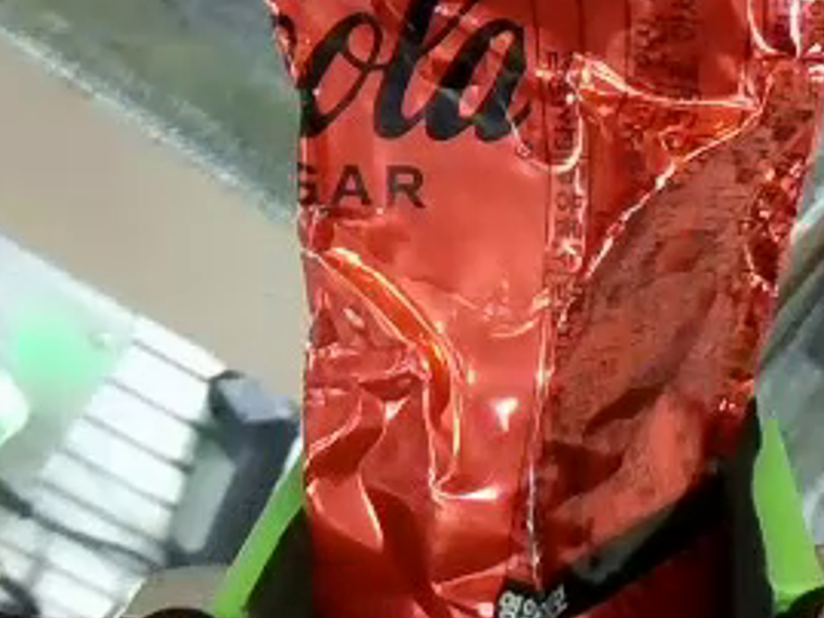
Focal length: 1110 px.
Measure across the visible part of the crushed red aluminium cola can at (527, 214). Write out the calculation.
Actual size: about 5.1 cm
Edge pixels: (301, 214), (797, 214)
Apparent size = 797 - 301 = 496 px
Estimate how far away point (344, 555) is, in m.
0.12
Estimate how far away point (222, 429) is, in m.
0.55
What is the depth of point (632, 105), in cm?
9.7
